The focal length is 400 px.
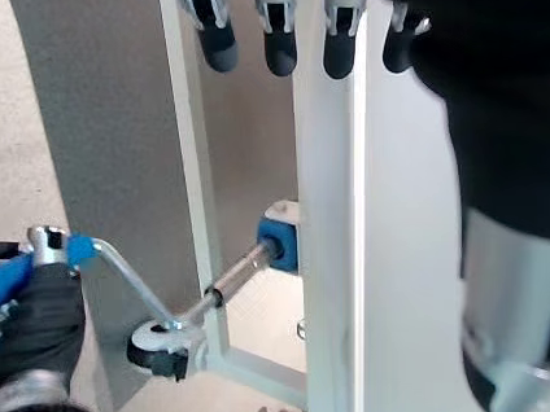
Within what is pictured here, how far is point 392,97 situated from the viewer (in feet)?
0.531

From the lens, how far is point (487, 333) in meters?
0.068

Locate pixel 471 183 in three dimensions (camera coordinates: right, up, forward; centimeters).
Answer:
(2.9, 0.4, 5.8)

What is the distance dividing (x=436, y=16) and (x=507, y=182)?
0.079 ft

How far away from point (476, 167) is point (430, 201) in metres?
0.119

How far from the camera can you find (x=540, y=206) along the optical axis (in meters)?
0.051

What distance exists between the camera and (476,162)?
2.18 inches

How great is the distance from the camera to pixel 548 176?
48mm

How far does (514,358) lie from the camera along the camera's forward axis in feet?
0.215

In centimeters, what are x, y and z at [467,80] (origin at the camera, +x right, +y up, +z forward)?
(2.6, 1.7, 5.1)

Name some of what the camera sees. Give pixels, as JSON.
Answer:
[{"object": "bed", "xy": [335, 293]}]

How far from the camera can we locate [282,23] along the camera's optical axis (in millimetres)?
161

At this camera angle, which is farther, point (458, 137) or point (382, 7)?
point (382, 7)

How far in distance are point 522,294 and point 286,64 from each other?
136 millimetres

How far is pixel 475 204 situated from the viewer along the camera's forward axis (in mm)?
59

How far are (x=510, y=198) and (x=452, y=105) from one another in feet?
0.051
